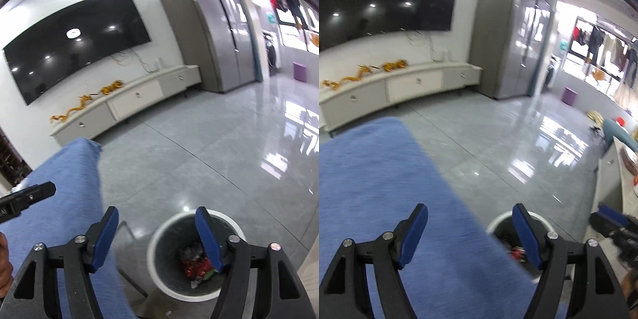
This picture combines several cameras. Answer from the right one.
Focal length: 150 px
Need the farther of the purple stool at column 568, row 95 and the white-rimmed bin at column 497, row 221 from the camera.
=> purple stool
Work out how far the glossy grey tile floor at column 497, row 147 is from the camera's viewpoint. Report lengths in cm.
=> 112.3
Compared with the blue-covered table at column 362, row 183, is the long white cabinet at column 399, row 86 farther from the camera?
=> yes
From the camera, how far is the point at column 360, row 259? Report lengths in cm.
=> 5.0
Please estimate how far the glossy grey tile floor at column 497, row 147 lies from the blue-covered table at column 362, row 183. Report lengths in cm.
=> 99.3
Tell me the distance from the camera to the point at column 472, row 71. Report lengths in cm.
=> 162.4
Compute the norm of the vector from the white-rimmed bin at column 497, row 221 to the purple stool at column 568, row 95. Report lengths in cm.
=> 350.7
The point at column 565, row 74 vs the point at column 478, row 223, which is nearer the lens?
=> point at column 478, row 223
